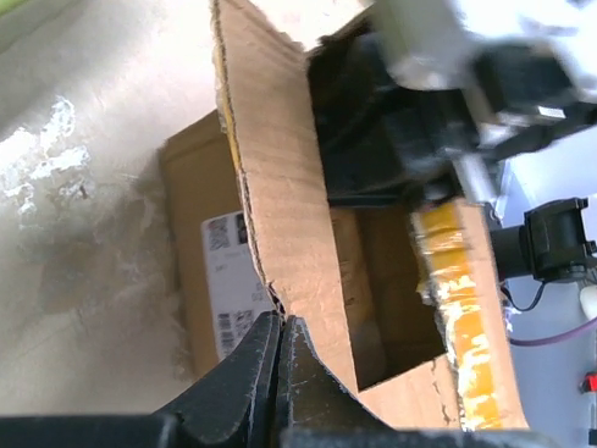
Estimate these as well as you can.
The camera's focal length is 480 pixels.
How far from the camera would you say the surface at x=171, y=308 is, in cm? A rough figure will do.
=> 28 cm
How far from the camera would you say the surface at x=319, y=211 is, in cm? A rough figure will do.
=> 18 cm
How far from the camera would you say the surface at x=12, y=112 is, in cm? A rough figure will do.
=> 24 cm
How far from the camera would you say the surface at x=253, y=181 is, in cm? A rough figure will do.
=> 15 cm
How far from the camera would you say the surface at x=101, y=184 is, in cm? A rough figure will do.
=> 27 cm
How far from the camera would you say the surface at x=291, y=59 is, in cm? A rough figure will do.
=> 19 cm
